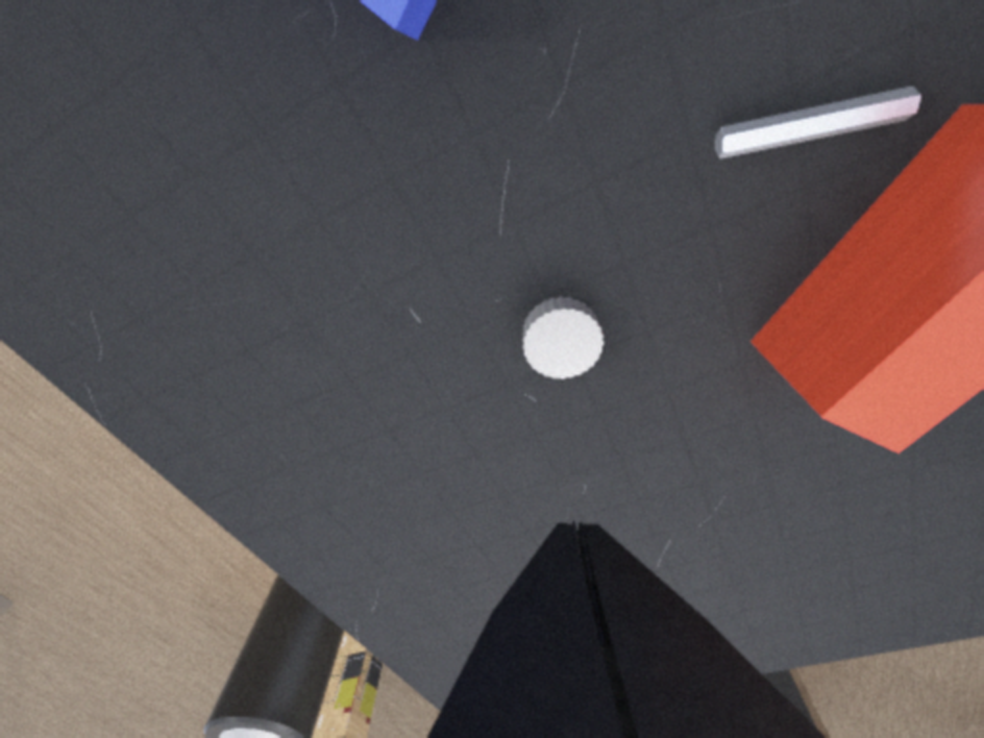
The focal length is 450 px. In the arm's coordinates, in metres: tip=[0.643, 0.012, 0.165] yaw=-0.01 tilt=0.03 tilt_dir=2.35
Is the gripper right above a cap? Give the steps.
Cap: pixel (562, 337)
Where the gripper would land: (549, 361)
Offset right in the image ≈ 0.003 m
Offset up in the image ≈ 0.012 m
Image right, in the arm's axes = (cos(yaw), sin(yaw)) = (cos(-0.01), sin(-0.01)) = (1.000, -0.010)
Image up, in the arm's axes = (-sin(yaw), cos(yaw)) = (0.010, 1.000)
Move = offset right · image right + offset up · image up = 0.003 · (1.000, -0.010) + 0.012 · (0.010, 1.000) = (0.003, 0.012) m
Goal = tip + move = (0.643, 0.012) + (0.003, 0.012) = (0.646, 0.024) m
Length of the move = √(0.003² + 0.012²) = 0.012 m
Lined up (within 0.02 m)? 0.012 < 0.02, so yes
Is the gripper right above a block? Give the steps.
Block: pixel (896, 300)
Where the gripper would land: (549, 361)
Offset right in the image ≈ 0.099 m
Offset up in the image ≈ 0.043 m
Image right, in the arm's axes = (cos(yaw), sin(yaw)) = (cos(-0.01), sin(-0.01)) = (1.000, -0.010)
Image up, in the arm's axes = (-sin(yaw), cos(yaw)) = (0.010, 1.000)
Move = offset right · image right + offset up · image up = 0.099 · (1.000, -0.010) + 0.043 · (0.010, 1.000) = (0.099, 0.042) m
Goal = tip + move = (0.643, 0.012) + (0.099, 0.042) = (0.742, 0.054) m
Length of the move = √(0.099² + 0.042²) = 0.108 m
Lined up (within 0.02 m)? 0.108 ≥ 0.02, so no
